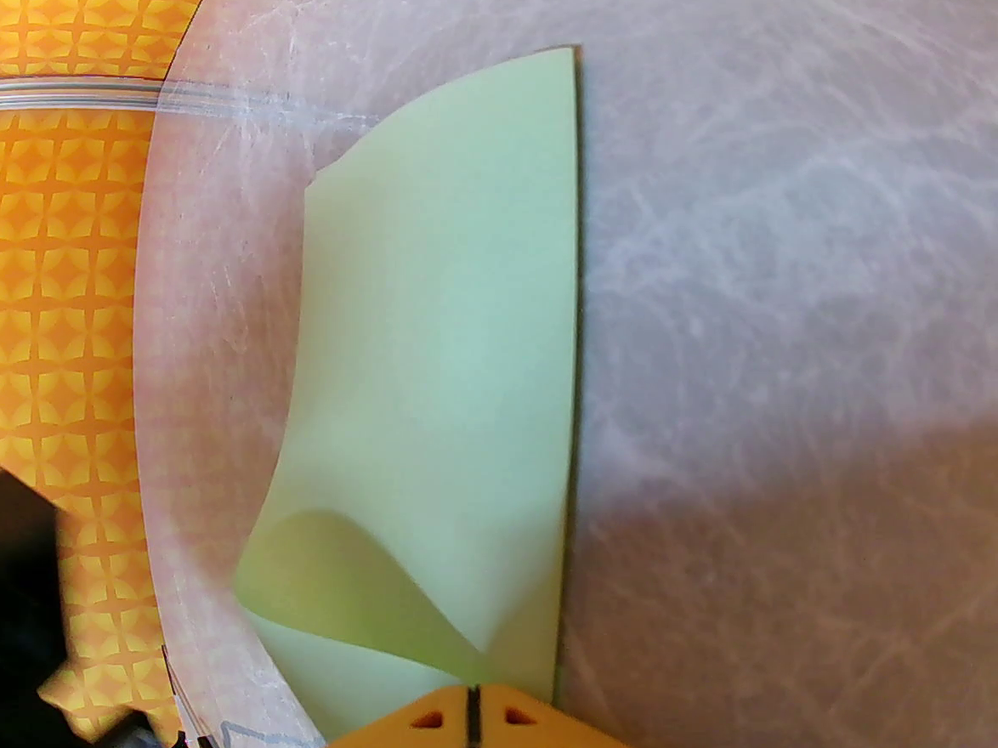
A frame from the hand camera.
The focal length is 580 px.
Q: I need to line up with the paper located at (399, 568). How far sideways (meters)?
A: Left: 0.015 m
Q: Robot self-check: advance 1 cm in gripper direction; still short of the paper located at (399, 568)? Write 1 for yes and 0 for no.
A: 1
